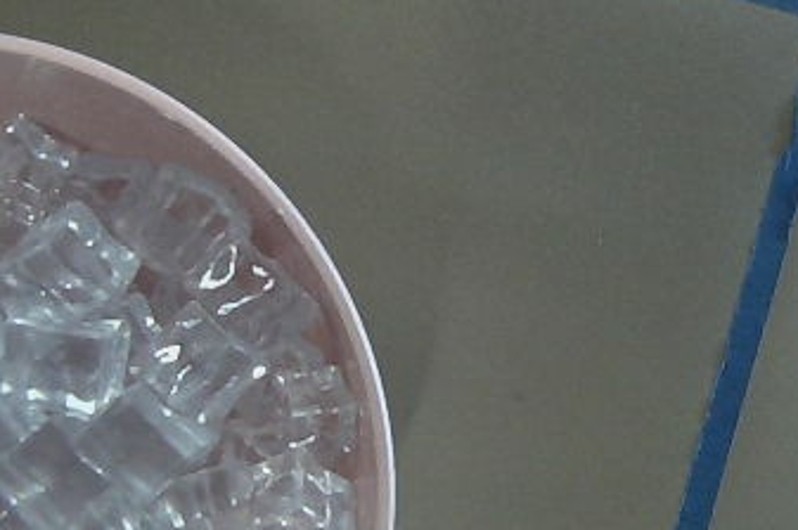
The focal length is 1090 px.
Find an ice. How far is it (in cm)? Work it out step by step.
Position in the image: (67, 367)
Edges: (3, 369), (126, 369)
Size in the image = 126 - 3 = 123 px
True size ≈ 3.0 cm
Distance from the camera = focal length × true size / size in the image = 1090 × 3.0 / 123 = 26.6 cm
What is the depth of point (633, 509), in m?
0.337
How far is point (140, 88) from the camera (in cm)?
23.6
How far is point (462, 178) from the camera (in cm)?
33.2
